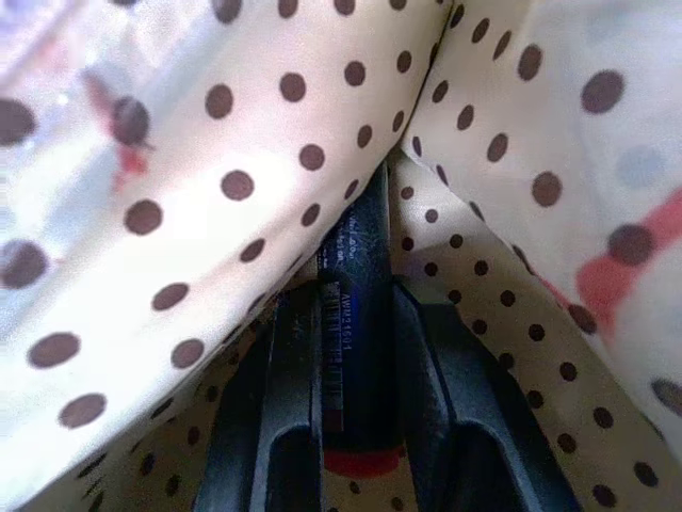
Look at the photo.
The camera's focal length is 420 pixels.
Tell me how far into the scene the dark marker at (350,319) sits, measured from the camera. around 90 millimeters
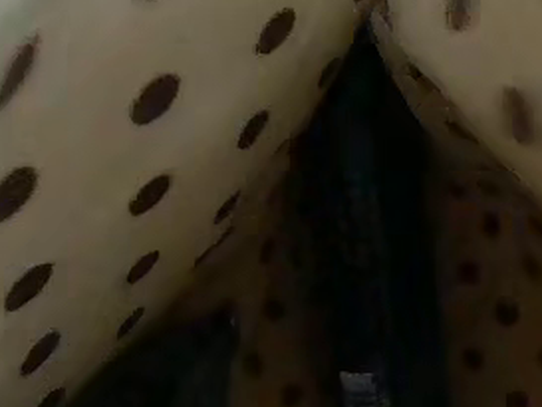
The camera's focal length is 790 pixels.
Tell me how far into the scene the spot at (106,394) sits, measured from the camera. around 72 millimeters
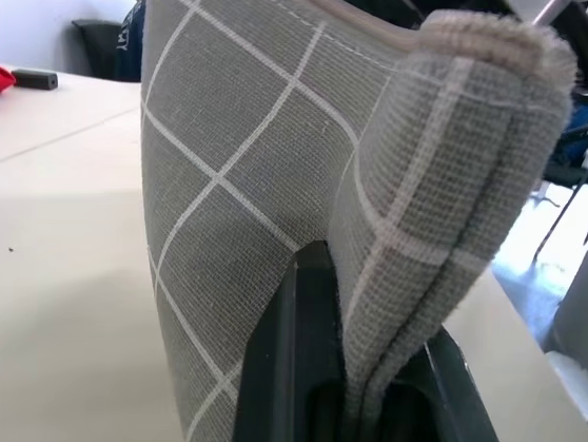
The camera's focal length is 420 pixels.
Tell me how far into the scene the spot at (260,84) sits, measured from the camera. around 102 millimeters
